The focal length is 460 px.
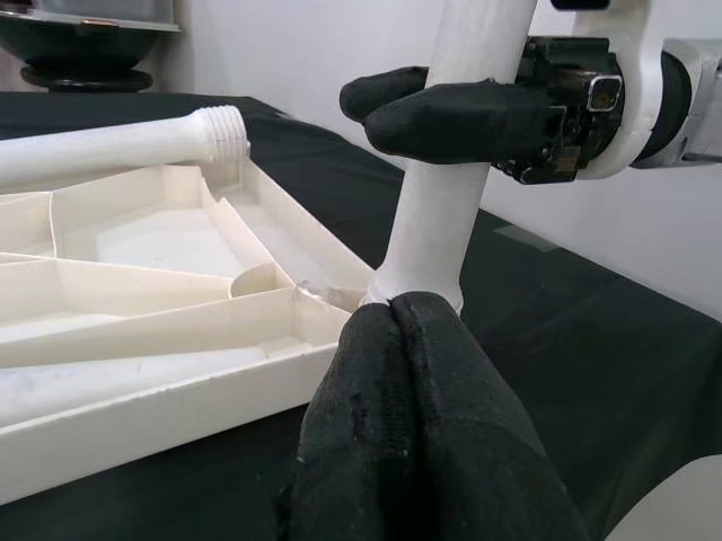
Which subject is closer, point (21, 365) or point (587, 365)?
point (21, 365)

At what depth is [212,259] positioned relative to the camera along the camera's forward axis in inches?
13.89

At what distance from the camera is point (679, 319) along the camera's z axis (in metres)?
0.396

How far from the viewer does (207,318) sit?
0.239m

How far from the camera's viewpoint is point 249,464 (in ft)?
0.677

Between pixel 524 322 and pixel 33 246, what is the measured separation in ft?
1.221

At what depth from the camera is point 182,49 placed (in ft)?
3.421

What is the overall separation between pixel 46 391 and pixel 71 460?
36 mm

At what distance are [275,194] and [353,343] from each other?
36.0 centimetres

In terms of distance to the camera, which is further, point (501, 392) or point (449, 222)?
point (449, 222)

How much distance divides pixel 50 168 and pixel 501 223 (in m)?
0.432

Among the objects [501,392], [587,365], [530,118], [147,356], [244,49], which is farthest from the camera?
[244,49]

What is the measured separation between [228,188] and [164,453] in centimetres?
30.9

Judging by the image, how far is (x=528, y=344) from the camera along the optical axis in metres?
0.335

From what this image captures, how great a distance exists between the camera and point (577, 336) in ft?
1.165

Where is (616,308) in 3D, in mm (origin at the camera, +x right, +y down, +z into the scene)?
(219, 34, 398)

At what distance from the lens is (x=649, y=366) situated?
0.340 metres

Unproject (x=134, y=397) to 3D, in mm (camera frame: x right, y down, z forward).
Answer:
(-89, 50, 176)

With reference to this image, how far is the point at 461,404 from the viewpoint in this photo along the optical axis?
62 millimetres

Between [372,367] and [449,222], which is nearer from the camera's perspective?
[372,367]

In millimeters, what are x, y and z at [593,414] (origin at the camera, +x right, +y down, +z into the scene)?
(145, 92, 288)

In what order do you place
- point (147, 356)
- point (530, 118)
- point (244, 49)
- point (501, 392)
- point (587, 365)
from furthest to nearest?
point (244, 49) > point (587, 365) > point (147, 356) > point (530, 118) > point (501, 392)
